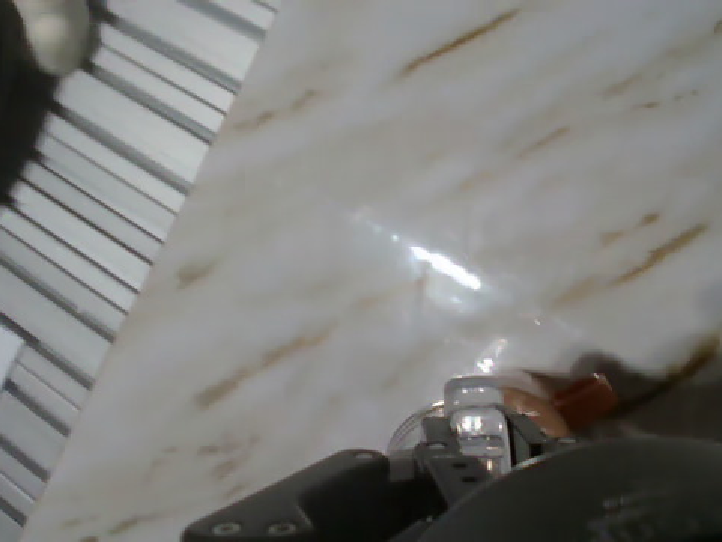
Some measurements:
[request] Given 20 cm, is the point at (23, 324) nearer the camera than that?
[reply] no
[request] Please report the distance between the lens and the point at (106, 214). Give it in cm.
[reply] 56.7 cm
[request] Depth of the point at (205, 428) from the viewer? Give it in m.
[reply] 0.532 m
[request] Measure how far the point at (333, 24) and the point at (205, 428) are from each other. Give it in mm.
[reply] 326 mm
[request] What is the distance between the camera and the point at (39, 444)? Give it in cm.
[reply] 57.4 cm
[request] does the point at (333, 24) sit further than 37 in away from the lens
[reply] no
